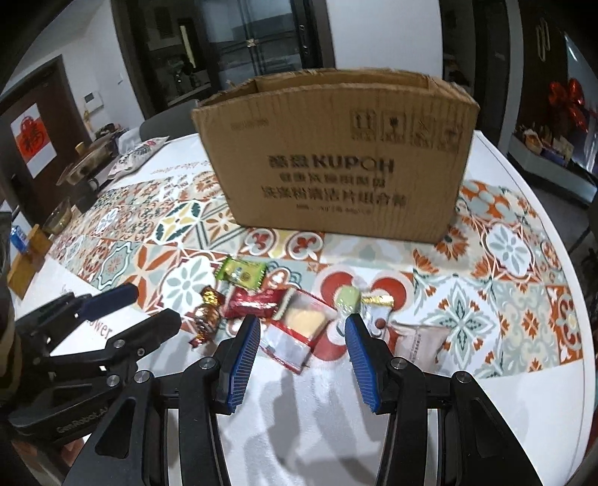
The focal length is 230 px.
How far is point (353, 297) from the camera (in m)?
0.182
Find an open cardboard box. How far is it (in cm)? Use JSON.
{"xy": [336, 165], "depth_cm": 17.2}
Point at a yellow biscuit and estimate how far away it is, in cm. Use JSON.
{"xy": [299, 329], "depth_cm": 17.2}
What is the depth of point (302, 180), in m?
0.193
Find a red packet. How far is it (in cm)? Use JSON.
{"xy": [256, 301], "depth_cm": 18.4}
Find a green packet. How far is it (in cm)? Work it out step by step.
Position in the image: (241, 274)
Opposite edges: (219, 266), (264, 278)
Size in the image = √((264 - 219)² + (278 - 266)²) = 47 px
True size ≈ 4.6 cm
Depth = focal length × true size / size in the image = 230 × 4.6 / 47 = 22.5 cm
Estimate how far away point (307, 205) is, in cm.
21.7
